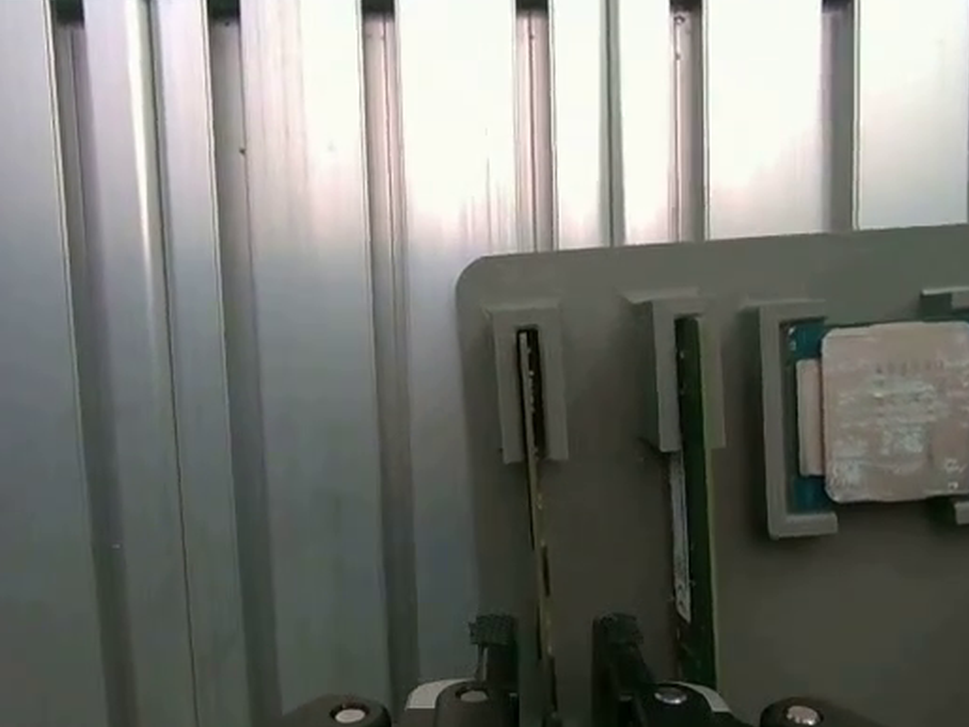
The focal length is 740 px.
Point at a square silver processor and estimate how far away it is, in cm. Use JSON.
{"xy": [907, 396], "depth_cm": 17.5}
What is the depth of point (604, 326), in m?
0.19
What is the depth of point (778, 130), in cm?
19.2
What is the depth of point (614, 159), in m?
0.19
